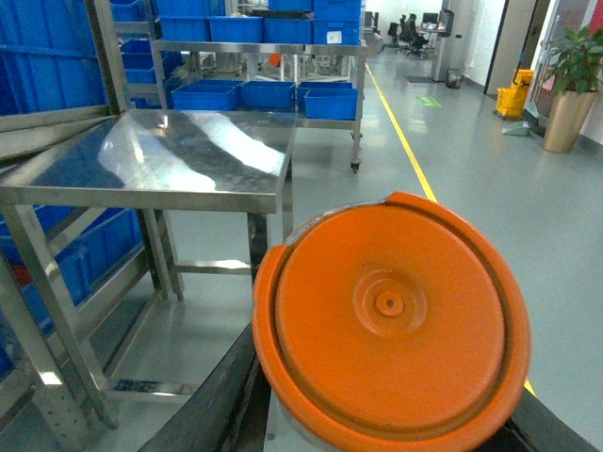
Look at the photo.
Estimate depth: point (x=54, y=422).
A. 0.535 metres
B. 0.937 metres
B. 0.937 metres

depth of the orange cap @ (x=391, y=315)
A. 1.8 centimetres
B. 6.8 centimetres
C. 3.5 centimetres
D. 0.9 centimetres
B. 6.8 centimetres

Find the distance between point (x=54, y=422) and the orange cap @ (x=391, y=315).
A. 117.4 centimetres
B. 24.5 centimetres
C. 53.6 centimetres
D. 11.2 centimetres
A. 117.4 centimetres

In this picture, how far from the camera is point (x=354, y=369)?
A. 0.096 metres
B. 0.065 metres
B. 0.065 metres

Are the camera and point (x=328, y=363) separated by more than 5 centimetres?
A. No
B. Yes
B. Yes

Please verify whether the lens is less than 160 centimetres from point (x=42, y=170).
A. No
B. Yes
B. Yes

